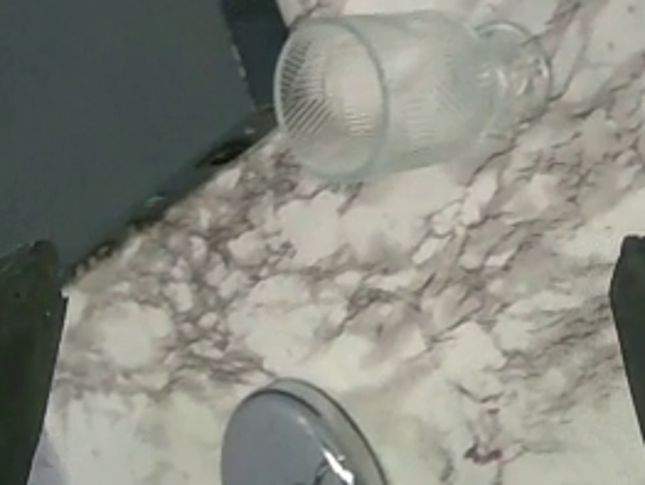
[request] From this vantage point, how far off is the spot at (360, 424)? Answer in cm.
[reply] 58.4 centimetres
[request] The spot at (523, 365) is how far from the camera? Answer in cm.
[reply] 48.3 centimetres
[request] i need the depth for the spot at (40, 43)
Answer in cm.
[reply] 71.4 centimetres
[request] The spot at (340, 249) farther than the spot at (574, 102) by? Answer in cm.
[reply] 13.9 centimetres
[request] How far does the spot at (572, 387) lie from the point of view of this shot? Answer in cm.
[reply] 46.2 centimetres
